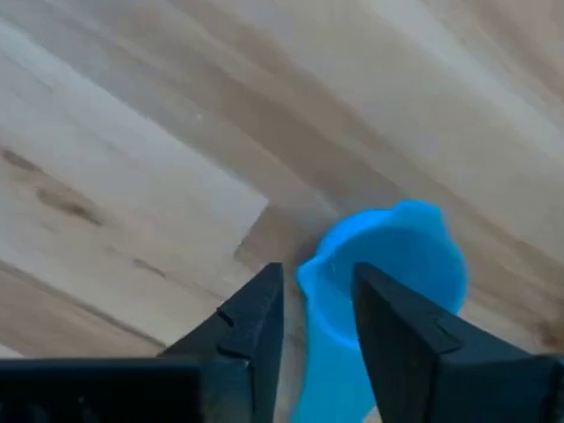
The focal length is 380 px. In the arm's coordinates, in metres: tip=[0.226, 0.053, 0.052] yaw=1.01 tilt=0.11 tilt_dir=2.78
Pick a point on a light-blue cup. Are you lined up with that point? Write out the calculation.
Light-blue cup: pixel (413, 253)
Going straight down, the gripper lands at: (312, 218)
Offset right in the picture ≈ 0.040 m
Offset up in the picture ≈ -0.007 m
Picture right, in the arm's axes = (cos(yaw), sin(yaw)) = (cos(1.01), sin(1.01)) = (0.532, 0.847)
Picture up, in the arm's axes = (-sin(yaw), cos(yaw)) = (-0.847, 0.532)
Move = offset right * picture right + offset up * picture up = 0.040 * (0.532, 0.847) + (-0.007) * (-0.847, 0.532) = (0.027, 0.030) m
New position = tip + move = (0.226, 0.053) + (0.027, 0.030) = (0.253, 0.083) m
Distance to move = sqrt(0.027^2 + 0.030^2) = 0.040 m
Lined up (within 0.02 m)? 0.040 >= 0.02, so no
